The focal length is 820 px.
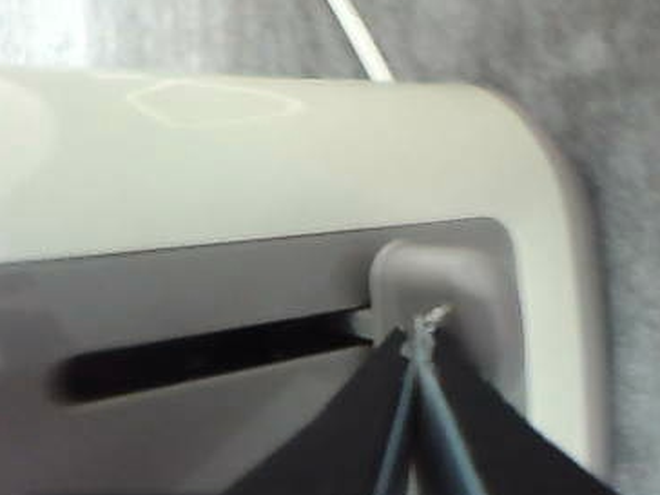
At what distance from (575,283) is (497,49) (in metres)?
0.085

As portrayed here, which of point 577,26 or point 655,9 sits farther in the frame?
point 577,26

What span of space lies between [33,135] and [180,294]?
0.112 feet

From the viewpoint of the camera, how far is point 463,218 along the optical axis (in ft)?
0.567

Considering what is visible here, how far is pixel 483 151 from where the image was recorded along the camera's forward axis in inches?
7.27

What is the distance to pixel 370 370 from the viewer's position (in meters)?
0.112

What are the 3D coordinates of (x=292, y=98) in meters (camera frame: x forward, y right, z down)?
(0.169, -0.008, -0.031)

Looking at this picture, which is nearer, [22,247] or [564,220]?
[22,247]

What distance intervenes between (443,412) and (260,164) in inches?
2.67

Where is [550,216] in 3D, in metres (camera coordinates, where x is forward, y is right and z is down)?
(0.187, 0.051, -0.007)

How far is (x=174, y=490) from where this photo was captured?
0.444ft

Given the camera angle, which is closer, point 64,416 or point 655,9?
point 64,416

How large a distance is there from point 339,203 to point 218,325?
0.034 meters

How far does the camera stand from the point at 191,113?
0.505 ft

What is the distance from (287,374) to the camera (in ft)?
0.477

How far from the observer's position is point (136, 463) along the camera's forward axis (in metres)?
0.132

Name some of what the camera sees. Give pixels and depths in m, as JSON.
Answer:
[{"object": "grey lever", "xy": [446, 280], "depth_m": 0.155}]

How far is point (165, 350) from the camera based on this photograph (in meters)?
0.139
